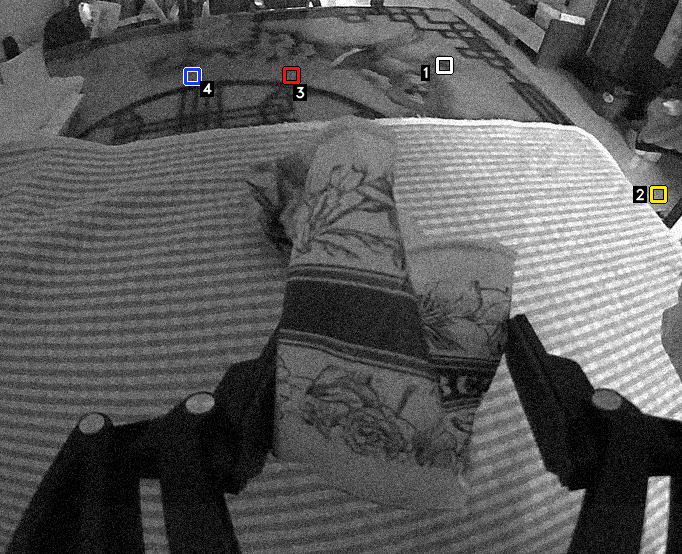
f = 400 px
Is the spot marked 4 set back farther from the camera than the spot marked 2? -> No
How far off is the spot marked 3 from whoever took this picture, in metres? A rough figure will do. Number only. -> 0.43
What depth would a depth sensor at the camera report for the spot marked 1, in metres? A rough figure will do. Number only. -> 0.48
